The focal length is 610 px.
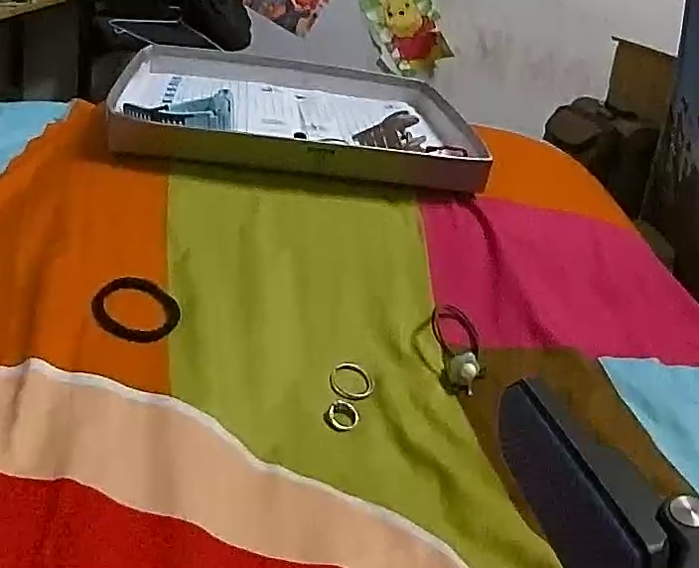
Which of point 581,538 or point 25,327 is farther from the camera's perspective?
point 25,327

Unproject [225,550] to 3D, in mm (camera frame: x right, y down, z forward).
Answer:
(-55, 132, 275)

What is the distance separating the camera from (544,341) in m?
0.48

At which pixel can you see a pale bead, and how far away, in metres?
(463, 374), 0.439 metres

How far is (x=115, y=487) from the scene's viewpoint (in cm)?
28.6

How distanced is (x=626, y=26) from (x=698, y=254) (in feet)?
5.66

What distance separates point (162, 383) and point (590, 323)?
1.184 feet

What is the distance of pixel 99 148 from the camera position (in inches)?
19.50

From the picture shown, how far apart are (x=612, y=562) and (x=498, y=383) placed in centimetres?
38.4

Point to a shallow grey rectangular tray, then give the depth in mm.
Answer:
(295,151), 499 mm

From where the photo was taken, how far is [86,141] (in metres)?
0.51

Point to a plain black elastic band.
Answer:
(136, 308)

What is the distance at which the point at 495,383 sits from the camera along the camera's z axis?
45.0 centimetres

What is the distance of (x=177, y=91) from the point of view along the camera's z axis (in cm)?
61.6

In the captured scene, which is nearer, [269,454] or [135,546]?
[135,546]

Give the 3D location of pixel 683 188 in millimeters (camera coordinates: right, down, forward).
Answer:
(794, -195, 1270)

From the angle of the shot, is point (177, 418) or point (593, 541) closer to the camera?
point (593, 541)

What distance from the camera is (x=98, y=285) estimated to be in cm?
39.6

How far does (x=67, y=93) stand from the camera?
2.20 metres

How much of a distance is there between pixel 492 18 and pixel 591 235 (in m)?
2.07
